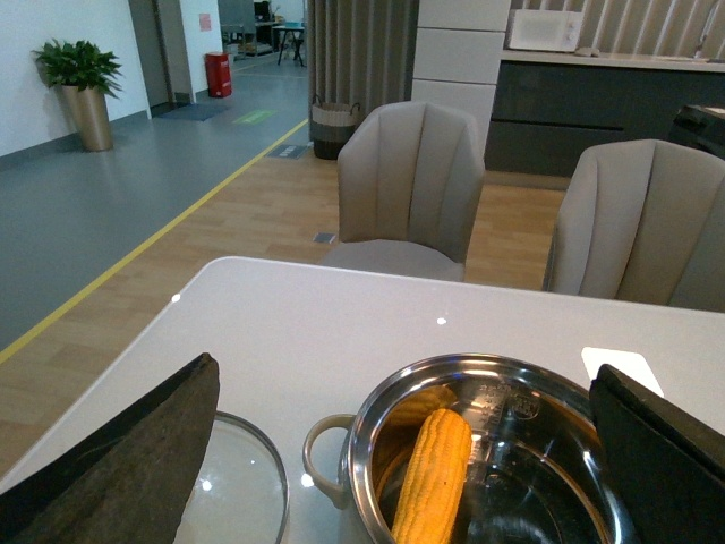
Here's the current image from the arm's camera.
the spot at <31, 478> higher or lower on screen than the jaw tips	lower
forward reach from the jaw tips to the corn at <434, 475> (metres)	0.153
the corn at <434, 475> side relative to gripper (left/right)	right
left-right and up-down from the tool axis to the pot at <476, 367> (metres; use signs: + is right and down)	0.099, 0.215
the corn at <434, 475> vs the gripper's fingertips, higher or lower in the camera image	lower
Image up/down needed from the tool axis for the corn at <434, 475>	down
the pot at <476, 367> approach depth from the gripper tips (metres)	0.248
